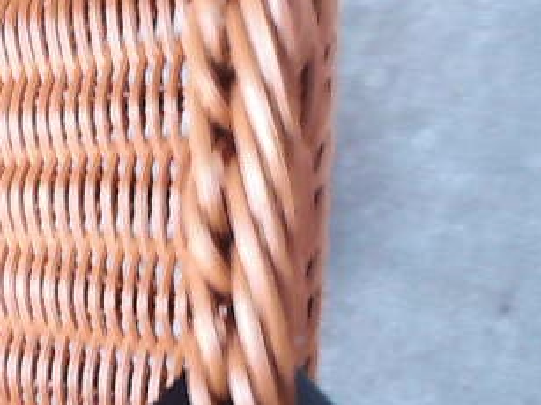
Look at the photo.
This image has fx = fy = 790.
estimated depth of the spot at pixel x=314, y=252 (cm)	12.1
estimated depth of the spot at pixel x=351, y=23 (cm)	38.0
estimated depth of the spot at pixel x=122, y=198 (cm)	20.2
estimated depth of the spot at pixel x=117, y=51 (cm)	20.9
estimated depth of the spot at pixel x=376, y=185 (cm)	34.4
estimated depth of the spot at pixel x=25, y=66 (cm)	22.8
